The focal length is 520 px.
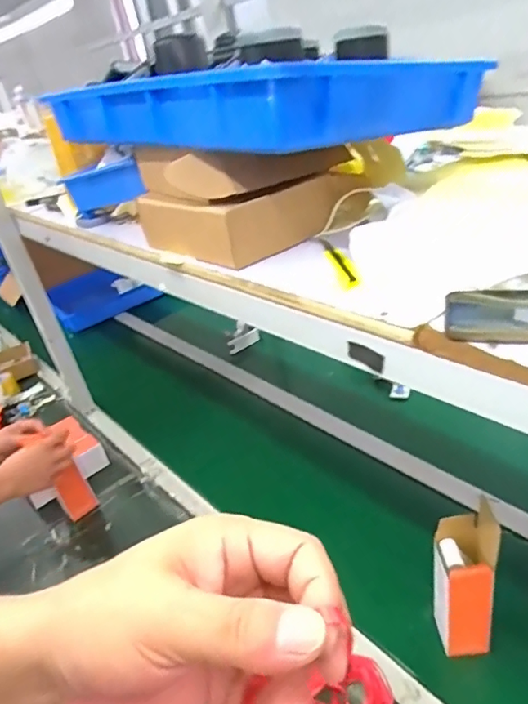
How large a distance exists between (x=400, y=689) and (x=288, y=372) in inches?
35.38

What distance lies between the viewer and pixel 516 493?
1089 mm

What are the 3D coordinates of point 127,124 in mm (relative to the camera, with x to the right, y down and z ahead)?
(-168, -280, 646)

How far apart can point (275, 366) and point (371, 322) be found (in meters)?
1.067

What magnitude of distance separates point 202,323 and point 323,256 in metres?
1.516

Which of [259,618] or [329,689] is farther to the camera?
[329,689]

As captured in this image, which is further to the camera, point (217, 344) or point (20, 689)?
point (217, 344)

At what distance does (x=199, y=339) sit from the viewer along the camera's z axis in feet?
6.931

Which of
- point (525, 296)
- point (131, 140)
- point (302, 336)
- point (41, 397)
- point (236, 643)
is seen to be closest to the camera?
point (236, 643)

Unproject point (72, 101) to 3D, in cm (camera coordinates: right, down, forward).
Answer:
(-25.5, -33.4, 69.9)

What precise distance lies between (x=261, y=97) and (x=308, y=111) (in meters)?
0.053

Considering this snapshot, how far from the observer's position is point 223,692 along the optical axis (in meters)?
0.229

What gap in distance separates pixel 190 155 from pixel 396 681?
28.28 inches

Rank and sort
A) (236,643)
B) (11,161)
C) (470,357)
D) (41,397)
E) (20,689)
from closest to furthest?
(236,643) < (20,689) < (470,357) < (11,161) < (41,397)

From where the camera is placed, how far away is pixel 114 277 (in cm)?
210.6

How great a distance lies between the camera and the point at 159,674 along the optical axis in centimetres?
19.2

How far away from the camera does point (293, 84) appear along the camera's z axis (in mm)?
453

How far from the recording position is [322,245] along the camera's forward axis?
0.596 m

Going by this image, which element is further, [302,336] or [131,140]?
[131,140]

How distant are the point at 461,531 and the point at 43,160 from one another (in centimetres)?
106.7

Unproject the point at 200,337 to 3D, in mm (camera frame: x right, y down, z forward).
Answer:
(-254, -57, 2107)

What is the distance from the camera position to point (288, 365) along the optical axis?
1.479 metres

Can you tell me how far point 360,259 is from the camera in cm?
57.0
